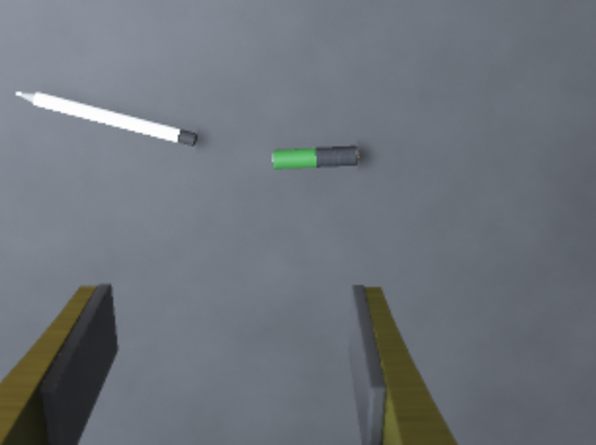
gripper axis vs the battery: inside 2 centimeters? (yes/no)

No

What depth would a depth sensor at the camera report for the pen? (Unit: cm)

About 31.9 centimeters

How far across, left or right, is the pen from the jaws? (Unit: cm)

8.2 centimeters left

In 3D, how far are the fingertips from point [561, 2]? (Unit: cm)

About 26.1 centimeters

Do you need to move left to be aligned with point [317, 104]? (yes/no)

No

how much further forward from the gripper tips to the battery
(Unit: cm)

About 20.7 centimeters

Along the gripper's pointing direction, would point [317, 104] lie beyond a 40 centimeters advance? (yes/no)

No

